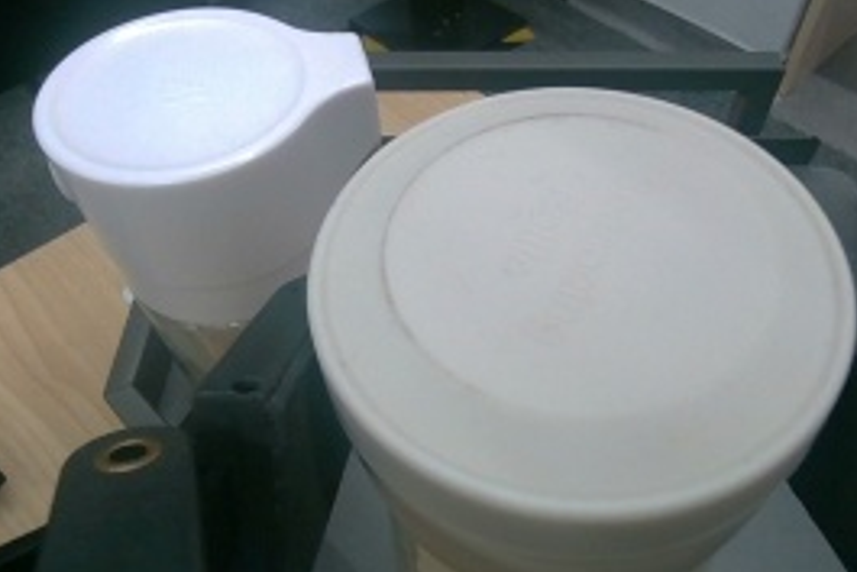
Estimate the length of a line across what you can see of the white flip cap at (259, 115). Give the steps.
Real span ≈ 6.9 cm
Edges: (102, 241), (357, 38)
Span in pixels = √((357 − 102)² + (241 − 38)²) = 326 px
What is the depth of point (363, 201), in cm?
8.0
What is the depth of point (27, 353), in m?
0.393
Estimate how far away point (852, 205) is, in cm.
28.2
